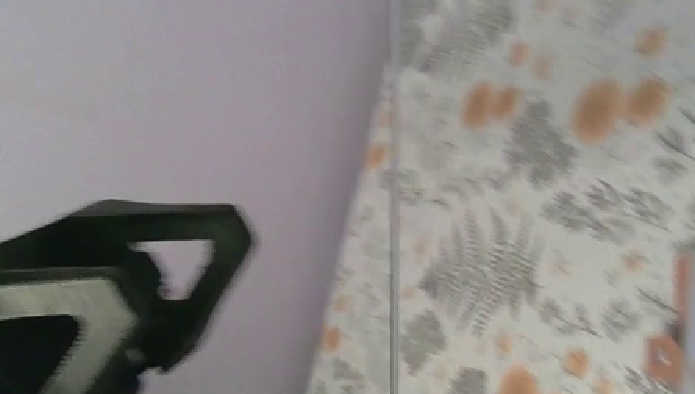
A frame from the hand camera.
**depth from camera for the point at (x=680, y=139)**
around 367 mm

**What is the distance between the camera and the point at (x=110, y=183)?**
around 690 mm

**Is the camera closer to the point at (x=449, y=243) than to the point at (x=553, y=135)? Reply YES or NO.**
NO

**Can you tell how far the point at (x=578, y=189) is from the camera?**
around 432 mm

